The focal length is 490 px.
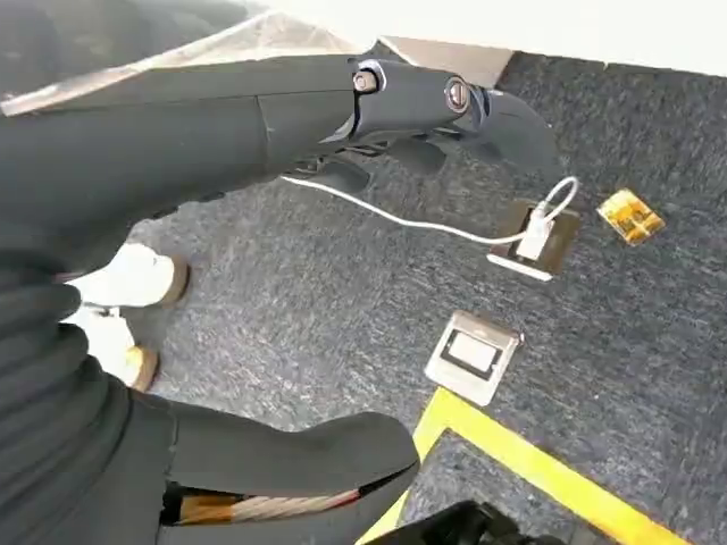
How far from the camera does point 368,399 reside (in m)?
0.708

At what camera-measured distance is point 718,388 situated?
473 millimetres

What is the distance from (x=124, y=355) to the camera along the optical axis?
99.8 centimetres

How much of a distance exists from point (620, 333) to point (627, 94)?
348mm

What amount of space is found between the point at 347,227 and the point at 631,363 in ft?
1.641

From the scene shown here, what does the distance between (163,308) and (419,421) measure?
2.131 feet

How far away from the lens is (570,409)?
21.70 inches

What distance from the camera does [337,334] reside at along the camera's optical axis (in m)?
0.781

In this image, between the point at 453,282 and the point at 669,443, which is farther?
the point at 453,282

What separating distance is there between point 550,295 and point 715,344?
7.59 inches

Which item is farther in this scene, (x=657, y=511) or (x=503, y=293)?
(x=503, y=293)

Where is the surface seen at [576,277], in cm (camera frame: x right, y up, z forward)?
(27.4, -0.6, 60.3)

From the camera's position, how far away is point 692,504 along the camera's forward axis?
453 mm

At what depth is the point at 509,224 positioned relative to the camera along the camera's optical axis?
26.90 inches

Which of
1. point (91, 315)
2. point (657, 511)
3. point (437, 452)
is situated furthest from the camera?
point (91, 315)

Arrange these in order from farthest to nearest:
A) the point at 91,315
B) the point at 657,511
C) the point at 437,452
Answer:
the point at 91,315
the point at 437,452
the point at 657,511

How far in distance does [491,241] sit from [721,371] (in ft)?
1.070

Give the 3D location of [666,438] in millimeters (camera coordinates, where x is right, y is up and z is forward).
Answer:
(324, -179, 485)

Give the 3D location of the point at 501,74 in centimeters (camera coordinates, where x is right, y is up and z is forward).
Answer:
(22.9, 32.8, 79.2)

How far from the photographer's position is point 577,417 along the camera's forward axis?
54.4 centimetres

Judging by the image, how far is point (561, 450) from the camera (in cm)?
54.3

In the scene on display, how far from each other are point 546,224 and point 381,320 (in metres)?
0.280

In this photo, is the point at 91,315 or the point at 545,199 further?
the point at 91,315
